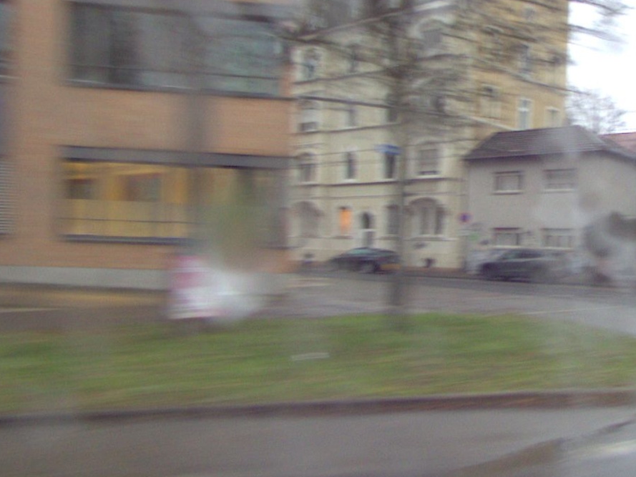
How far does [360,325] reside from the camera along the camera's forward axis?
11553 millimetres

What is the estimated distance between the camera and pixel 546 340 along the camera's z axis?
971 cm

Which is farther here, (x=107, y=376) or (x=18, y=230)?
(x=18, y=230)

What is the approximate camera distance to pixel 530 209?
37.4 meters

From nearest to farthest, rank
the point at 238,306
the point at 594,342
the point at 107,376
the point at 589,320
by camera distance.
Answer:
1. the point at 107,376
2. the point at 594,342
3. the point at 589,320
4. the point at 238,306

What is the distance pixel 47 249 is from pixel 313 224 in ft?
111

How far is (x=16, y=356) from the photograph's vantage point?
8658mm

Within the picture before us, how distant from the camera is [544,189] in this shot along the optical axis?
36861mm

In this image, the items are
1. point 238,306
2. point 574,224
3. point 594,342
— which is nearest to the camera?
point 594,342

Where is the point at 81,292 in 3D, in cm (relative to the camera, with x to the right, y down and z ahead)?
(-497, 114, 1657)

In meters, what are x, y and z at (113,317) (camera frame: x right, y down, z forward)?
(-3.36, 1.31, 12.87)

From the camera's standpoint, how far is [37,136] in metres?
18.2

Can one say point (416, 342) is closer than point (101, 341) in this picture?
Yes

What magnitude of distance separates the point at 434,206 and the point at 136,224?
1065 inches

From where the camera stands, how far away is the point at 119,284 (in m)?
18.0

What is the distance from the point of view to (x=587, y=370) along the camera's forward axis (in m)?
7.75

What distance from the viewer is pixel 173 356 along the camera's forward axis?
8625mm

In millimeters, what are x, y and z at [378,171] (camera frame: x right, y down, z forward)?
(3972, -4181, 46348)

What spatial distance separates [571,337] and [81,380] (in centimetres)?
687

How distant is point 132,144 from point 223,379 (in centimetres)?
1167

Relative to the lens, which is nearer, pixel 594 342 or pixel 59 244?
pixel 594 342

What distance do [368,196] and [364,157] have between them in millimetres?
2473

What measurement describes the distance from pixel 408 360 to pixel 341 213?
41.3 meters
